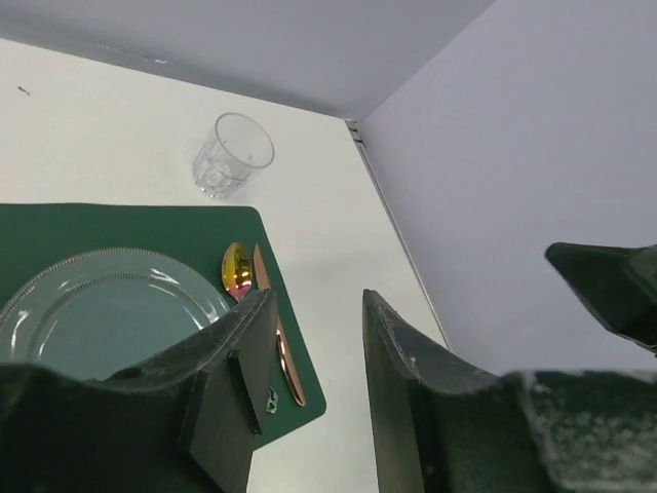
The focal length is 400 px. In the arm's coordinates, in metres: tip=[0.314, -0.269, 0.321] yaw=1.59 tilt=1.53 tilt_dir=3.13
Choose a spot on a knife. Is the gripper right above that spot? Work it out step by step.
Knife: pixel (288, 365)
Where the gripper would land: (98, 430)
Offset right in the image: about 0.186 m
Offset up in the image: about 0.102 m
Image right, in the arm's axes = (cos(yaw), sin(yaw)) = (cos(1.59), sin(1.59)) = (-0.019, 1.000)
Image up, in the arm's axes = (-sin(yaw), cos(yaw)) = (-1.000, -0.019)
Move = offset right * image right + offset up * image up = 0.186 * (-0.019, 1.000) + 0.102 * (-1.000, -0.019) = (-0.106, 0.184) m
Goal = tip + move = (0.314, -0.269) + (-0.106, 0.184) = (0.208, -0.085) m
Length of the move = sqrt((-0.106)^2 + 0.184^2) = 0.212 m
Lined up (within 0.02 m)? 0.212 >= 0.02, so no
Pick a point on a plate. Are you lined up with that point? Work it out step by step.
Plate: pixel (101, 310)
Where the gripper would land: (98, 430)
Offset right in the image: about -0.033 m
Offset up in the image: about 0.101 m
Image right, in the arm's axes = (cos(yaw), sin(yaw)) = (cos(1.59), sin(1.59)) = (-0.019, 1.000)
Image up, in the arm's axes = (-sin(yaw), cos(yaw)) = (-1.000, -0.019)
Move = offset right * image right + offset up * image up = -0.033 * (-0.019, 1.000) + 0.101 * (-1.000, -0.019) = (-0.100, -0.035) m
Goal = tip + move = (0.314, -0.269) + (-0.100, -0.035) = (0.214, -0.304) m
Length of the move = sqrt((-0.100)^2 + (-0.035)^2) = 0.106 m
Lined up (within 0.02 m)? 0.106 >= 0.02, so no
